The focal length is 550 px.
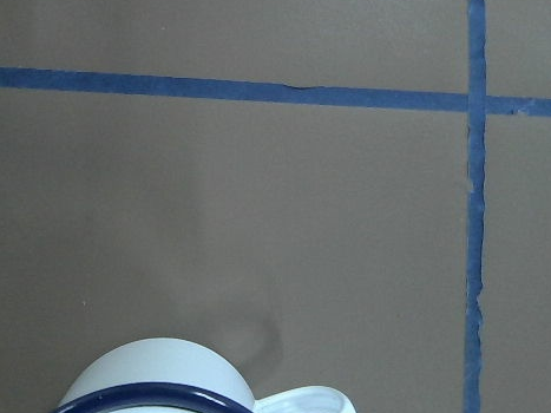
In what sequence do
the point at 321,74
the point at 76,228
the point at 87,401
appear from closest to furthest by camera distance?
the point at 87,401
the point at 76,228
the point at 321,74

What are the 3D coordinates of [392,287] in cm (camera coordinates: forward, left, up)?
(28.9, -6.0, -4.2)

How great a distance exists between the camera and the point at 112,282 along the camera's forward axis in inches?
10.43

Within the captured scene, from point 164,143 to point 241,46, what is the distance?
0.063m

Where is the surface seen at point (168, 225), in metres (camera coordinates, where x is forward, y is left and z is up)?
(0.270, 0.053, -0.010)

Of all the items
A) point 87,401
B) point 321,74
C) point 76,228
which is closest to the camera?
point 87,401

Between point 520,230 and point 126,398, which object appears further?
point 520,230

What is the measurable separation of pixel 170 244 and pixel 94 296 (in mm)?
44

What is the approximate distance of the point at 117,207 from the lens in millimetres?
266

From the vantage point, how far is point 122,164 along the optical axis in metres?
0.266

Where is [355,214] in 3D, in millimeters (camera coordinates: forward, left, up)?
(286, -41, -4)

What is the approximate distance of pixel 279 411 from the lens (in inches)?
9.90

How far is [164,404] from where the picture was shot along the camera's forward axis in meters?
0.171

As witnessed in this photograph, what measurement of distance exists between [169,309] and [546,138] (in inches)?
8.66

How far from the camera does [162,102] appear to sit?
26.9 centimetres

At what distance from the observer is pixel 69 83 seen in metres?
0.262

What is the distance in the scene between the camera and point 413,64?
291mm

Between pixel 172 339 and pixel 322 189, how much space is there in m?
0.106

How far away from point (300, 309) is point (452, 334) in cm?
8.2

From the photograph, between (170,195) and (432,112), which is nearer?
(170,195)

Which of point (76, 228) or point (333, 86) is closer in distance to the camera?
point (76, 228)

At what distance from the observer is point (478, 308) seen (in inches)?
11.67

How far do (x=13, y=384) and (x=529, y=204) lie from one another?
0.912 feet
